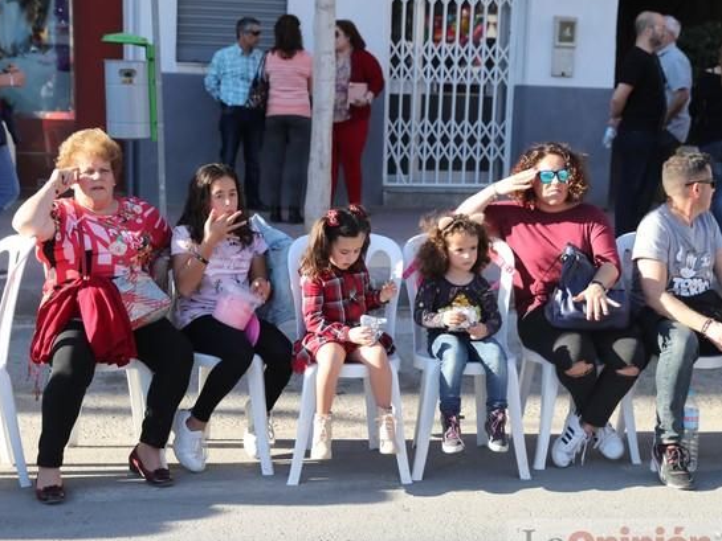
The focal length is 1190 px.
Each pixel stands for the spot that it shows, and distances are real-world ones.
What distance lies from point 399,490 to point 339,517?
1.21 feet

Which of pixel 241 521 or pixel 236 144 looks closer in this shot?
pixel 241 521

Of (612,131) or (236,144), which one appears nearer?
(612,131)

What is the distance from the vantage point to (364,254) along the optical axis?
476 cm

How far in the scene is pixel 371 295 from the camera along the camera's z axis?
4.69m

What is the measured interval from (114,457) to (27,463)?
0.33m

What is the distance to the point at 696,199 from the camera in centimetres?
478

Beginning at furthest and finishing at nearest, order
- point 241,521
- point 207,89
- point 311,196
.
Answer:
point 207,89, point 311,196, point 241,521

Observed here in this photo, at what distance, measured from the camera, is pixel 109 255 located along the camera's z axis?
4478 mm

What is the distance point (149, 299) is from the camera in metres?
4.51

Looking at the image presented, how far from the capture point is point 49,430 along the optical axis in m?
4.25

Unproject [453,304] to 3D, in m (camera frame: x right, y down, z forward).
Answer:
(0.37, 0.14, 4.70)

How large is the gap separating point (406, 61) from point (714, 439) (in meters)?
6.09

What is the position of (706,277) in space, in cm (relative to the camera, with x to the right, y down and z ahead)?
(142, 3, 485)

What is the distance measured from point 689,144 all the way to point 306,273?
272 inches

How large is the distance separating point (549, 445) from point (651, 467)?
42cm

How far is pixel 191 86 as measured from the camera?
10.2 meters

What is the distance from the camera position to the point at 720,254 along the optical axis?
4915mm

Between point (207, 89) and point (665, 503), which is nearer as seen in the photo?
point (665, 503)

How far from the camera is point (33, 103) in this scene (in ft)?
34.6

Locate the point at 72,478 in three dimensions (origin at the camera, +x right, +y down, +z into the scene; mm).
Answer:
(-1091, 786, 4501)

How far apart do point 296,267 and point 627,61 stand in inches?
163

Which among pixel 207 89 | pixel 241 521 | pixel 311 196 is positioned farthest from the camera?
pixel 207 89
